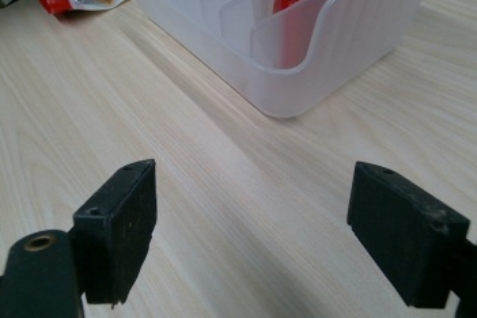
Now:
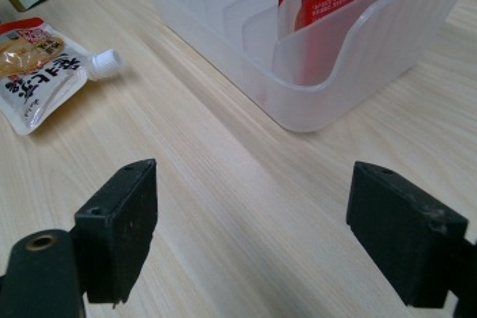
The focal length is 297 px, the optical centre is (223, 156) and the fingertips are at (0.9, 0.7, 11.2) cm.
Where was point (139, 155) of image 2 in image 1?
[122, 146]
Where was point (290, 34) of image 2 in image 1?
[266, 18]
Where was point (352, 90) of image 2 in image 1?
[330, 73]
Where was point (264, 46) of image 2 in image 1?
[242, 32]
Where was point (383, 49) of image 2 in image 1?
[359, 31]
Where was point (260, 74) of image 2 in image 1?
[238, 59]
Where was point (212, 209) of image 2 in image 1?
[196, 198]
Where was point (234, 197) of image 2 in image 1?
[217, 185]
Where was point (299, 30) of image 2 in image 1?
[276, 14]
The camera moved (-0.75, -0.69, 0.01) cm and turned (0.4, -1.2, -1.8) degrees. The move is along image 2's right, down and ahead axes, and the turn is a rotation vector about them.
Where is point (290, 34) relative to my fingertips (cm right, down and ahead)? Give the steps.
In image 1: (266, 18)
Lens distortion: small
Without the rotation = (266, 18) rotated by (-0.4, 1.2, 1.8) degrees = (277, 22)
Shift in x = 277 - 290 = -13 px
Pixels from centre = 277 - 223 = 54 px
Depth = (focal length * move right - pixels from centre * move ahead) / shift = (297 * (-0.75) - 54 * 0.01) / (-13) = (-222.75 - 0.54) / (-13) = -223.29 / (-13) = 17.2 cm
Right of the camera = (x - centre x) * depth / focal length = (290 - 223) * 17.2 / 297 = 3.9 cm
Down from the camera = (y - centre y) * depth / focal length = (34 - 156) * 17.2 / 297 = -7.1 cm
From the fingertips = (right, down, depth) - fingertips = (3.9, -7.1, 17.2) - (0.9, 0.7, 11.2) = (3.0, -7.8, 6.0) cm
Is that point where the fingertips would close? no
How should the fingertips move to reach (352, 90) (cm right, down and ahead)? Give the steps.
In image 1: (330, 73)
Lens distortion: small
Without the rotation = (330, 73) rotated by (-0.4, 1.2, 1.8) degrees = (339, 78)
Shift in x = 339 - 352 = -13 px
Pixels from centre = 339 - 223 = 116 px
Depth = (focal length * move right - pixels from centre * move ahead) / shift = (297 * (-0.75) - 116 * 0.01) / (-13) = (-222.75 - 1.16) / (-13) = -223.91 / (-13) = 17.2 cm
Right of the camera = (x - centre x) * depth / focal length = (352 - 223) * 17.2 / 297 = 7.5 cm
Down from the camera = (y - centre y) * depth / focal length = (90 - 156) * 17.2 / 297 = -3.8 cm
From the fingertips = (right, down, depth) - fingertips = (7.5, -3.8, 17.2) - (0.9, 0.7, 11.2) = (6.6, -4.5, 6.0) cm
Is that point where the fingertips would close? no
